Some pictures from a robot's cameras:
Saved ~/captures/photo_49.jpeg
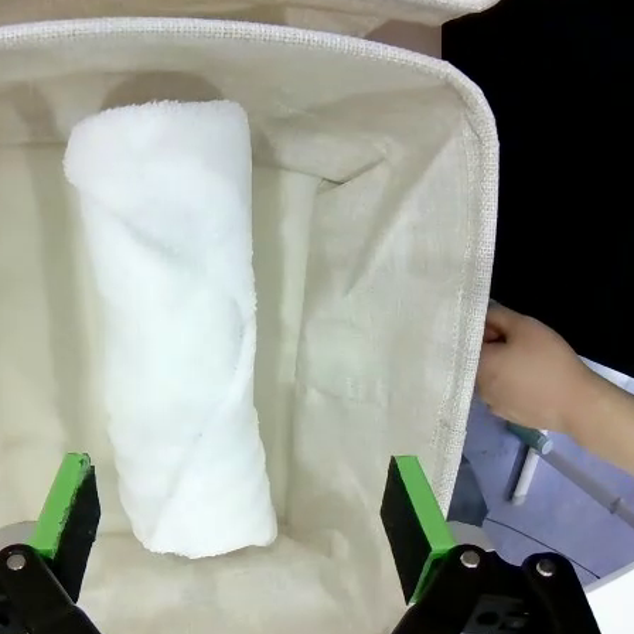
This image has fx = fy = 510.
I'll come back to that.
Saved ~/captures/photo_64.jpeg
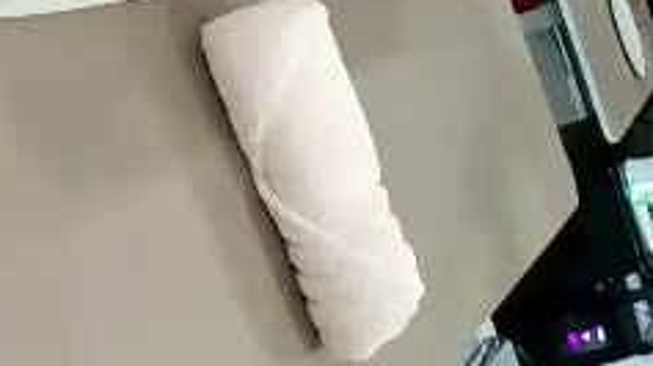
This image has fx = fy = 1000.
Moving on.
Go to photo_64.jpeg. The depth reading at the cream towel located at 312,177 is 0.557 m.
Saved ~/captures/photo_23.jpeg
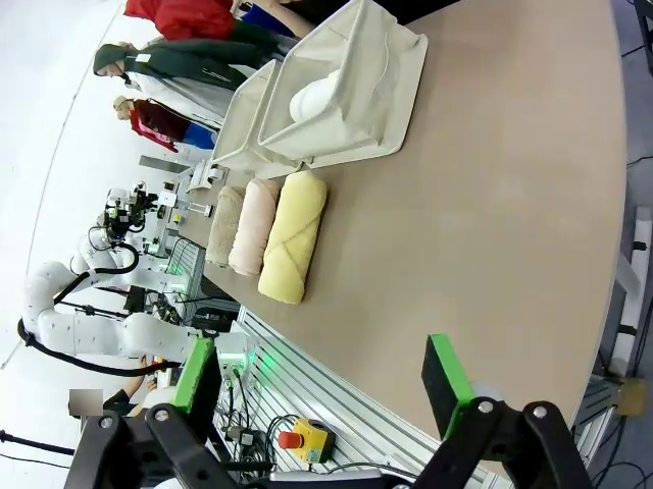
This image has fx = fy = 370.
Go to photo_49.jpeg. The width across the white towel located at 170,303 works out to 0.063 m.
